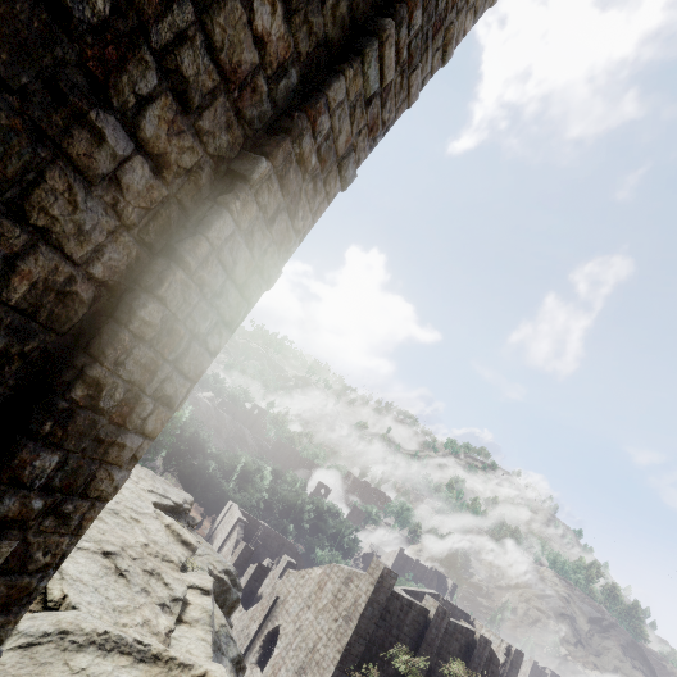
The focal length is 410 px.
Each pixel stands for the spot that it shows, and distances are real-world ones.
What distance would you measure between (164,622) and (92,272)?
7654mm

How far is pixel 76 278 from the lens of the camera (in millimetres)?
2881

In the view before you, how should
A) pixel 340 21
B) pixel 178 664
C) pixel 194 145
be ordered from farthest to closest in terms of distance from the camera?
pixel 178 664 > pixel 340 21 > pixel 194 145

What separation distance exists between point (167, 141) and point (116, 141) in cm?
43

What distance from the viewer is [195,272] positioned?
3518mm

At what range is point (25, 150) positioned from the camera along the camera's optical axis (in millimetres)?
2260

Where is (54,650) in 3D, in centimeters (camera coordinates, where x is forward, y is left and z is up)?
(521, 361, -393)

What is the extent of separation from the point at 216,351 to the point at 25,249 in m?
2.07

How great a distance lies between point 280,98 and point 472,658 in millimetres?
35434

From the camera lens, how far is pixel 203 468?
5741 centimetres

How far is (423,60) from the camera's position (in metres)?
5.38

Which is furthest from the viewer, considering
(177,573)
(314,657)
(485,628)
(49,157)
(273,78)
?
(485,628)

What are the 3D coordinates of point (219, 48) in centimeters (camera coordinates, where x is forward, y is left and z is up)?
(306, 94, 229)

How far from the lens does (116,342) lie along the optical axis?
3.11m

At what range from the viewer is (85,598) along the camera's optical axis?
21.8 feet

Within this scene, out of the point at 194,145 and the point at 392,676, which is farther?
the point at 392,676

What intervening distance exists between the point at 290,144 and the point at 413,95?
2.68 meters

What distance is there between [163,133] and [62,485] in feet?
9.50

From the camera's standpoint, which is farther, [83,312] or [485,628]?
[485,628]

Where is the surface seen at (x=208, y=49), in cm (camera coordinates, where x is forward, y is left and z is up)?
(298, 101, 222)

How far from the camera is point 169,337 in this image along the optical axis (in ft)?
11.8

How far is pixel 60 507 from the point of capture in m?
3.36
